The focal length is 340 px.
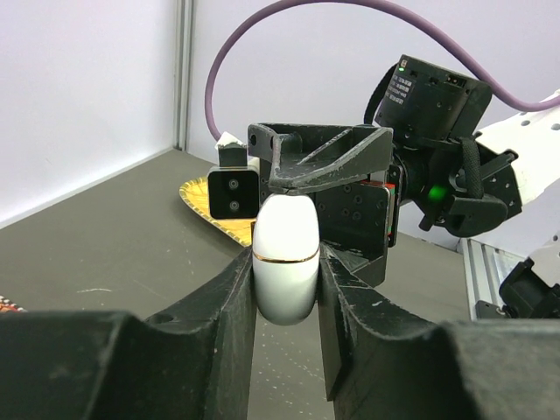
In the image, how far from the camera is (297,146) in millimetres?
205

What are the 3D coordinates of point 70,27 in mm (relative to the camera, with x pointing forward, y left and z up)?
(536, 340, 290)

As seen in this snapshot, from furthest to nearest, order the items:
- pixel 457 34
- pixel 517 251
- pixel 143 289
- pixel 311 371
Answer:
pixel 517 251 → pixel 457 34 → pixel 143 289 → pixel 311 371

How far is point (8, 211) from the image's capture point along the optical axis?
1.771 feet

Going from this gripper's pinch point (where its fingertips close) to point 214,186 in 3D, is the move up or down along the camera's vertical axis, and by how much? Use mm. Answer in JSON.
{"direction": "up", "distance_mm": 38}

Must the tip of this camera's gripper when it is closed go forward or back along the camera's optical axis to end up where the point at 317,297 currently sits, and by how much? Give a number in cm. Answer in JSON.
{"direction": "back", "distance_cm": 3.2}

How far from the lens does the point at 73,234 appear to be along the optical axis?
0.529 meters

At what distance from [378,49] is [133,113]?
20.41 inches

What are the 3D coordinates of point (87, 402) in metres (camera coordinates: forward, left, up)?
(0.029, 0.017, -0.017)

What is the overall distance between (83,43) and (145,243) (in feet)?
1.154

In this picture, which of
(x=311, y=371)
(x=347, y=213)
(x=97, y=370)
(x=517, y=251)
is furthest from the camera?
(x=517, y=251)

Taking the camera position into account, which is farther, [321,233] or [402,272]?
[402,272]

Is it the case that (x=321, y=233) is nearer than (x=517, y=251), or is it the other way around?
(x=321, y=233)

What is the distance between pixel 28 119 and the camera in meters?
0.525

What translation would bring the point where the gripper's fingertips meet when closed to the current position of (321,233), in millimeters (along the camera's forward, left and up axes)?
(69, -23, 5)

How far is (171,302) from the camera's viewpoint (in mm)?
458

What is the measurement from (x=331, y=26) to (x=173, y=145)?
1.594ft

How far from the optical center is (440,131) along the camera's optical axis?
0.797 ft

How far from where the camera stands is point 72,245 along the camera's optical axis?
509 millimetres

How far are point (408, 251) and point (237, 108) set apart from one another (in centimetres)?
50.2

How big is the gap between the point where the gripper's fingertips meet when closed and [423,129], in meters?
0.156

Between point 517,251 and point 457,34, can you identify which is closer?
point 457,34

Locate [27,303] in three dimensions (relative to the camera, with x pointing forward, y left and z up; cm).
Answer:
(41.3, 31.4, -11.3)

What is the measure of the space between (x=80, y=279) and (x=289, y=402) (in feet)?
1.039

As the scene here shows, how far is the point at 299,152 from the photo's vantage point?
0.674 ft

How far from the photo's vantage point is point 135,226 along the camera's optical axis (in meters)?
0.574

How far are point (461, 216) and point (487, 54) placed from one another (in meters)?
0.487
